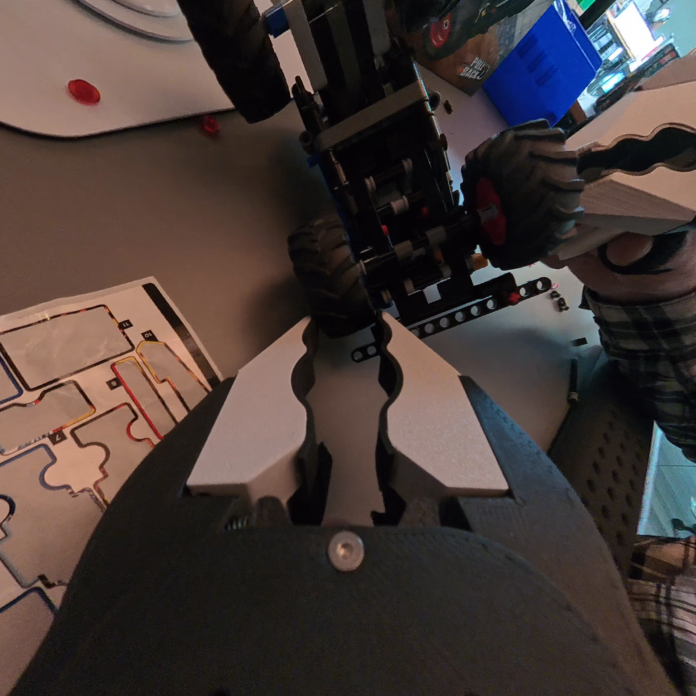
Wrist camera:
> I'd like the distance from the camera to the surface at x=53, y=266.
11.4 cm.
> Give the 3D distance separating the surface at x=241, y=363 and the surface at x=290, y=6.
14.6 cm.
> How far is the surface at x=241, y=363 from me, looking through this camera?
14.0 cm.
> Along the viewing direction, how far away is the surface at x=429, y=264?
14.7 cm.
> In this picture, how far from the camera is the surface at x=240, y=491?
6.3 cm.
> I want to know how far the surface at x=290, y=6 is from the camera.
11.5 cm.
